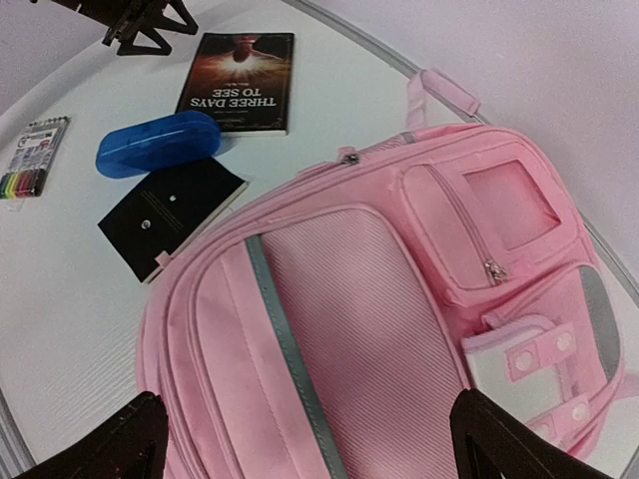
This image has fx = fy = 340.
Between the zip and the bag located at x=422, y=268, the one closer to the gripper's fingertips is the bag.
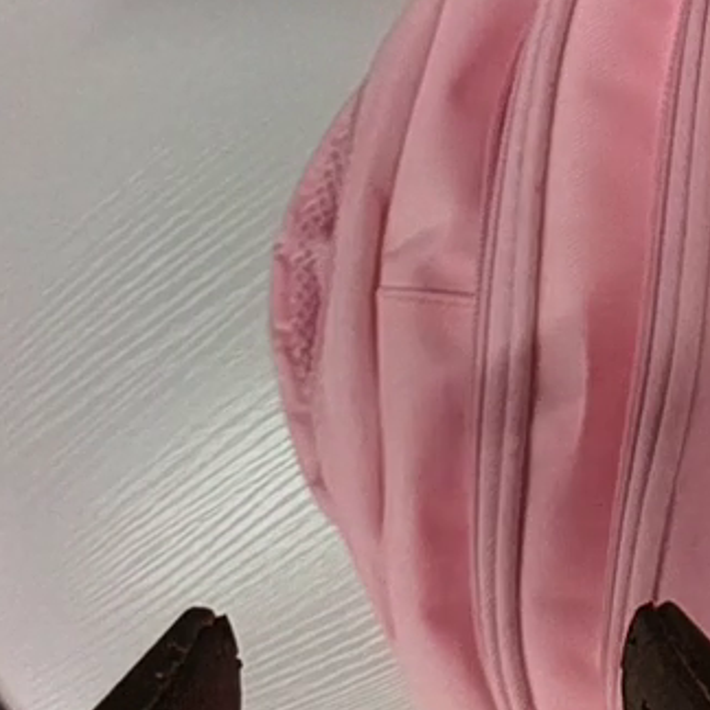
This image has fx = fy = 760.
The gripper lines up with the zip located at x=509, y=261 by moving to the right.
